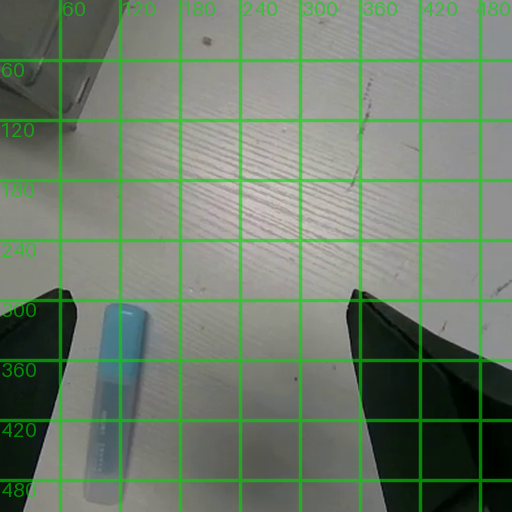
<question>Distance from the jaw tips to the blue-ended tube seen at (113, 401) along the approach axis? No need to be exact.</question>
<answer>The forward offset of the blue-ended tube seen at (113, 401) from the gripper's fingertips along the approach axis is 4 cm.</answer>
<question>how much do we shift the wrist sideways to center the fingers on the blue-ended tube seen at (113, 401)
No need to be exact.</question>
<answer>For the fingers to line up with the blue-ended tube seen at (113, 401), the hand should shift 6 cm left.</answer>
